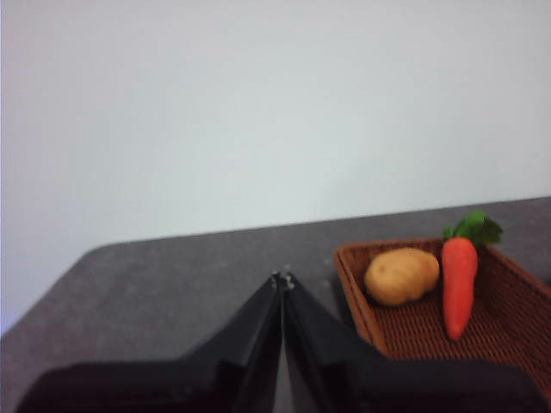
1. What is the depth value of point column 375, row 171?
approx. 77.8 centimeters
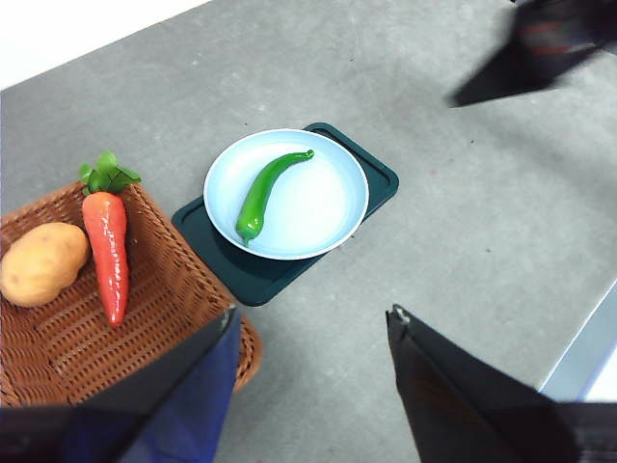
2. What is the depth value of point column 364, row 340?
approx. 46.3 centimeters
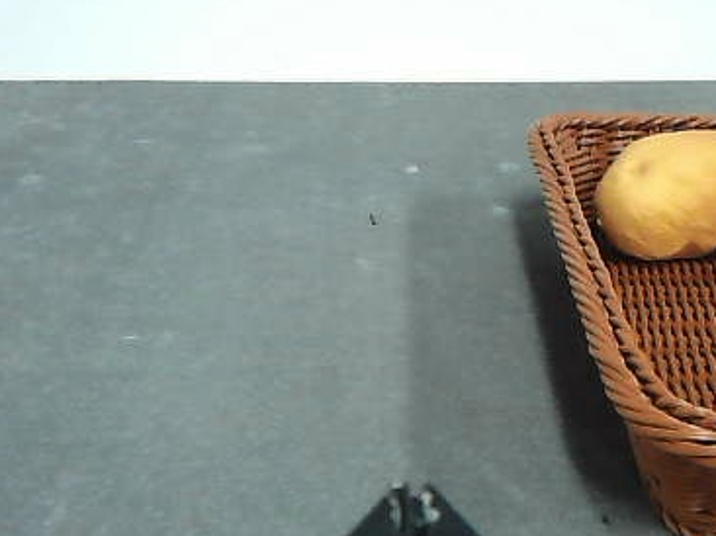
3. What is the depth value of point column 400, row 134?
approx. 63.2 centimeters
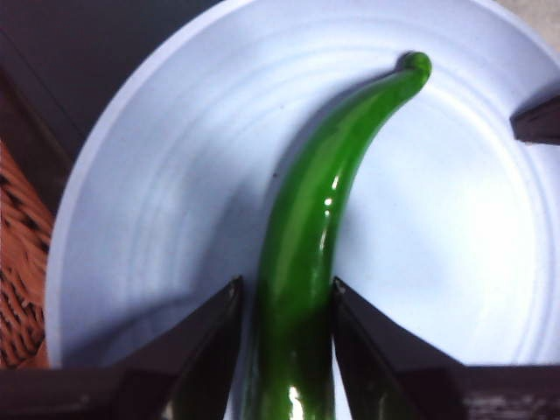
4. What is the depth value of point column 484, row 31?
approx. 15.7 centimeters
